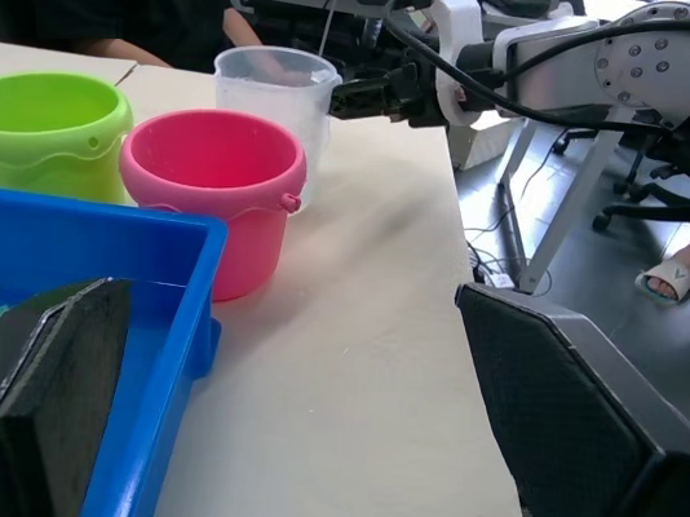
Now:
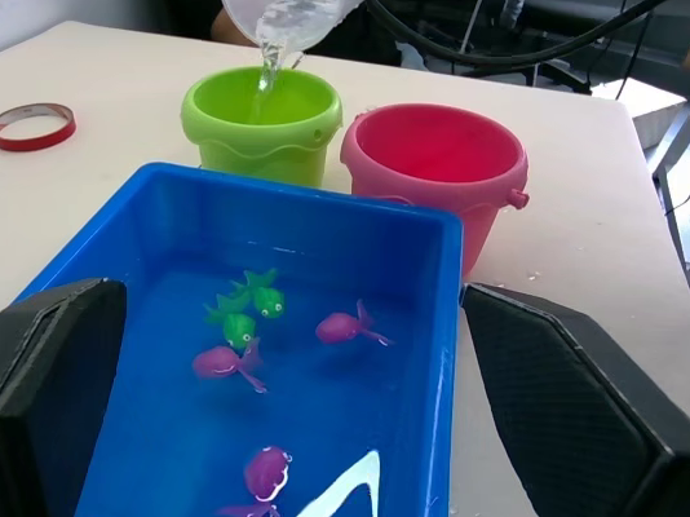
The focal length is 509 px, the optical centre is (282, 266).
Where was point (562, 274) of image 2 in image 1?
[362, 276]
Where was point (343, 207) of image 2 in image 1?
[107, 217]
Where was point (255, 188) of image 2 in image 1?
[9, 200]
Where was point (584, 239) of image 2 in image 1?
[388, 241]
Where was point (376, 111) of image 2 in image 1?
[160, 117]
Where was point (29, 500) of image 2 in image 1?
on the gripper
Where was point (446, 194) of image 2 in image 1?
[214, 200]
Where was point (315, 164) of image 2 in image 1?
[97, 174]
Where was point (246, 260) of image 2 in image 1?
[12, 281]
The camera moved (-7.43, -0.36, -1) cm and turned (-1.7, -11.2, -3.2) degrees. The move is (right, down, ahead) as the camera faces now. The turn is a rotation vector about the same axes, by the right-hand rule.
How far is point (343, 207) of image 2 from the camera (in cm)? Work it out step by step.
Same point in image 1: (107, 217)
Lens distortion: small
With the camera's turn undone = (107, 217) rotated by (1.7, 11.2, 3.2) degrees = (215, 198)
Shift in x = 215 - 343 = -128 px
Pixels from centre = 215 - 282 = -67 px
Depth = (focal length * move right - pixels from centre * move ahead) / shift = (509 * (-7.43) - (-67) * (-1)) / (-128) = (-3781.87 - 67) / (-128) = -3848.87 / (-128) = 30.1 cm
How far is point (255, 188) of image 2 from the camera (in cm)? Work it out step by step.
Same point in image 1: (9, 200)
Lens distortion: small
With the camera's turn undone = (9, 200) rotated by (1.7, 11.2, 3.2) degrees = (129, 179)
Shift in x = 129 - 255 = -126 px
Pixels from centre = 129 - 282 = -153 px
Depth = (focal length * move right - pixels from centre * move ahead) / shift = (509 * (-7.43) - (-153) * (-1)) / (-126) = (-3781.87 - 153) / (-126) = -3934.87 / (-126) = 31.2 cm
